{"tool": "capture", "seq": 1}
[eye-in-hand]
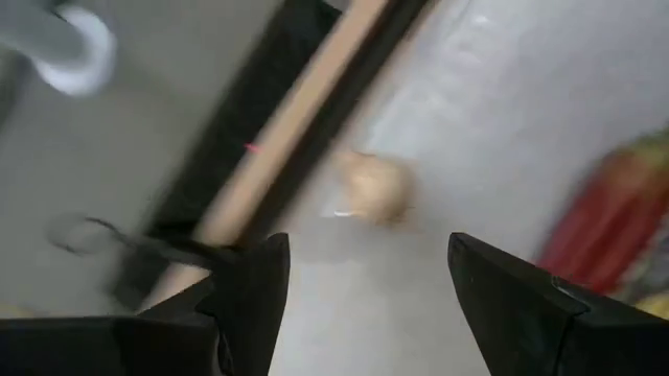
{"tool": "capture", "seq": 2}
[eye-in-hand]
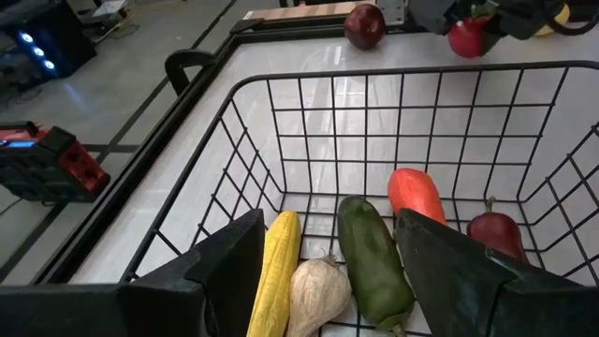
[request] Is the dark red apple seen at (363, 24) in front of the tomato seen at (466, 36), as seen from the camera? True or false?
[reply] false
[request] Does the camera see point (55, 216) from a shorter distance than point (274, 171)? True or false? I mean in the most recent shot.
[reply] false
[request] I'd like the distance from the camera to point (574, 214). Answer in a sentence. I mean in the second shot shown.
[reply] I'd estimate 10.4 inches.
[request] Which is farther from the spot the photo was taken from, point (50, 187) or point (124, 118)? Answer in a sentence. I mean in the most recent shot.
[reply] Point (124, 118) is more distant.
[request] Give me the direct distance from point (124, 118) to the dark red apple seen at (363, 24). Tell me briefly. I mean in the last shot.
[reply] Around 82.2 inches.
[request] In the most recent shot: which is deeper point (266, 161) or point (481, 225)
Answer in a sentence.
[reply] I'd go with point (266, 161).
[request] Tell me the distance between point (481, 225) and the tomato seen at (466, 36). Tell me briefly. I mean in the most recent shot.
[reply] Roughly 10.6 inches in a straight line.
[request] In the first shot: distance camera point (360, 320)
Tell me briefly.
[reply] Close to 8.9 inches.
